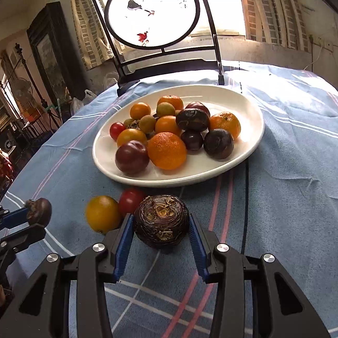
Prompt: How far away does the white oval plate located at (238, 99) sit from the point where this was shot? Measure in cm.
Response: It's roughly 23.5 cm from the lens.

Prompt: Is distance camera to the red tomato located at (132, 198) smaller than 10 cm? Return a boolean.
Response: false

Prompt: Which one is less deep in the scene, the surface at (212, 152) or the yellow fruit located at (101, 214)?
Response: Should be the yellow fruit located at (101, 214).

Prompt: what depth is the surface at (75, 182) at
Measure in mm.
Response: Roughly 227 mm from the viewpoint.

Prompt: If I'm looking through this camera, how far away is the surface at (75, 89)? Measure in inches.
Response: Roughly 49.6 in from the viewpoint.

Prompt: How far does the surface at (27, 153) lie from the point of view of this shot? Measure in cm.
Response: Roughly 229.6 cm.

